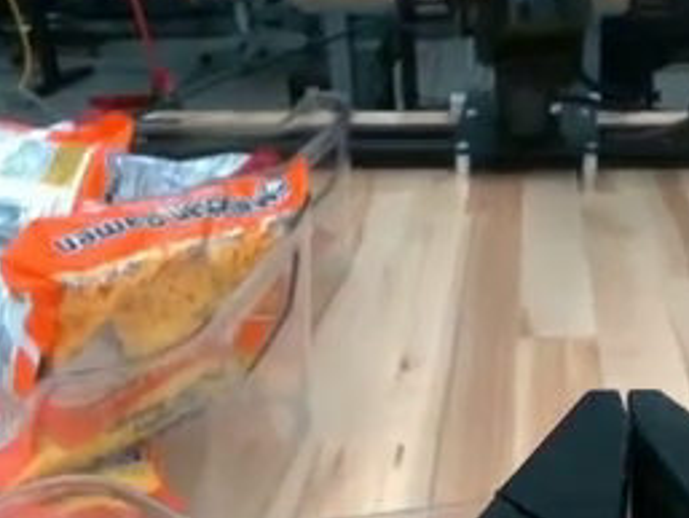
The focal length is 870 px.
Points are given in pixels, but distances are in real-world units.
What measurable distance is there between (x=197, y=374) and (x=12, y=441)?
0.063 metres

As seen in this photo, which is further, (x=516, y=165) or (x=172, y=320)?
(x=516, y=165)

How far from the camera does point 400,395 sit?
43.8 centimetres

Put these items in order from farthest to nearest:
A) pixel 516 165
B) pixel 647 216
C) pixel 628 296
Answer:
pixel 516 165, pixel 647 216, pixel 628 296

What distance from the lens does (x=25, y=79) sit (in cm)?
492.0

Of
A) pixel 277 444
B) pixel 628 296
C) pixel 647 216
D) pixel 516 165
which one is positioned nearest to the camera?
pixel 277 444

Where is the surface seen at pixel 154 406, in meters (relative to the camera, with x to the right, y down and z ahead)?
(-0.066, 0.054, 0.335)

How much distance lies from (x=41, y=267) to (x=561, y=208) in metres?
0.448

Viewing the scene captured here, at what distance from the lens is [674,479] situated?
0.245ft

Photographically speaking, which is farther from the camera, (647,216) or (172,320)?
(647,216)

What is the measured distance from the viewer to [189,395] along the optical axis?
0.342 metres

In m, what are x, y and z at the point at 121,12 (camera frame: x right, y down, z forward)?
(-1.129, -1.303, 4.996)

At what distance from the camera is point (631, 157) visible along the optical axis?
73.8 cm

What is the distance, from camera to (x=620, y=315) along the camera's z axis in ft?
1.616

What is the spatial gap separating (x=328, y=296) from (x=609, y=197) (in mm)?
264

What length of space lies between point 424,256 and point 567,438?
0.511 m

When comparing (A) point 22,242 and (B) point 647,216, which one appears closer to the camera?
(A) point 22,242

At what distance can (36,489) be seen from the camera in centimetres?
33.6

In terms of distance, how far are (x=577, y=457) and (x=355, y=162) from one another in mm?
711

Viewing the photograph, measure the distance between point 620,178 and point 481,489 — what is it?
429 millimetres

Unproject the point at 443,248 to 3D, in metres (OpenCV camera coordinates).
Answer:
(0.071, -0.007, 0.608)

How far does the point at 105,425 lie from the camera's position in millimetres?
332

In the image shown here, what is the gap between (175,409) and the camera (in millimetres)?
342
